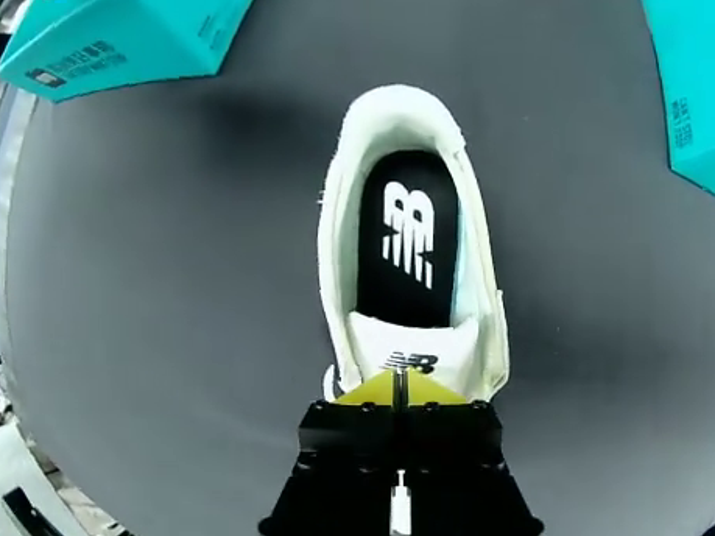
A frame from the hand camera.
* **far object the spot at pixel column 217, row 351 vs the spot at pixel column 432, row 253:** The spot at pixel column 217, row 351
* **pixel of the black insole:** column 408, row 240
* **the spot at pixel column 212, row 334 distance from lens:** 25 cm
